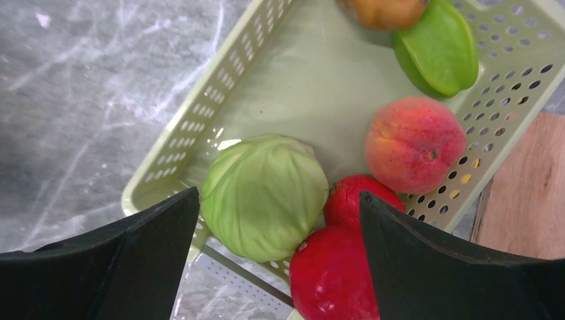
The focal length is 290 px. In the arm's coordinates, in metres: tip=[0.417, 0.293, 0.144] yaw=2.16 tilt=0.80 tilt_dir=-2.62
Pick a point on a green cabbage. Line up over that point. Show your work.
Green cabbage: pixel (264, 193)
Spot straight below the gripper: (275, 182)
Gap right in the picture ≈ -0.008 m
Gap up in the picture ≈ -0.007 m
Picture right, in the arm's axes = (cos(yaw), sin(yaw)) = (cos(2.16), sin(2.16)) = (-0.556, 0.831)
Picture up, in the arm's axes = (-sin(yaw), cos(yaw)) = (-0.831, -0.556)
Move = gap right × picture right + gap up × picture up = -0.008 × (-0.556, 0.831) + (-0.007) × (-0.831, -0.556) = (0.010, -0.003) m
Goal = tip + move = (0.417, 0.293) + (0.010, -0.003) = (0.427, 0.290) m
Length of the move = √(0.010² + (-0.003)²) = 0.010 m
Lined up to begin with (within 0.02 m)? 0.010 < 0.02, so yes
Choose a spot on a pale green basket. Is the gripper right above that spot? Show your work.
Pale green basket: pixel (300, 77)
Spot straight below the gripper: (275, 182)
Gap right in the picture ≈ 0.025 m
Gap up in the picture ≈ 0.086 m
Picture right, in the arm's axes = (cos(yaw), sin(yaw)) = (cos(2.16), sin(2.16)) = (-0.556, 0.831)
Picture up, in the arm's axes = (-sin(yaw), cos(yaw)) = (-0.831, -0.556)
Move = gap right × picture right + gap up × picture up = 0.025 × (-0.556, 0.831) + 0.086 × (-0.831, -0.556) = (-0.085, -0.027) m
Goal = tip + move = (0.417, 0.293) + (-0.085, -0.027) = (0.332, 0.266) m
Length of the move = √((-0.085)² + (-0.027)²) = 0.089 m
Lined up (within 0.02 m)? 0.089 ≥ 0.02, so no
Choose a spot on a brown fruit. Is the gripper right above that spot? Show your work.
Brown fruit: pixel (381, 15)
Spot straight below the gripper: (275, 182)
Gap right in the picture ≈ 0.079 m
Gap up in the picture ≈ 0.120 m
Picture right, in the arm's axes = (cos(yaw), sin(yaw)) = (cos(2.16), sin(2.16)) = (-0.556, 0.831)
Picture up, in the arm's axes = (-sin(yaw), cos(yaw)) = (-0.831, -0.556)
Move = gap right × picture right + gap up × picture up = 0.079 × (-0.556, 0.831) + 0.120 × (-0.831, -0.556) = (-0.144, -0.001) m
Goal = tip + move = (0.417, 0.293) + (-0.144, -0.001) = (0.273, 0.292) m
Length of the move = √((-0.144)² + (-0.001)²) = 0.144 m
Lined up (within 0.02 m)? 0.144 ≥ 0.02, so no
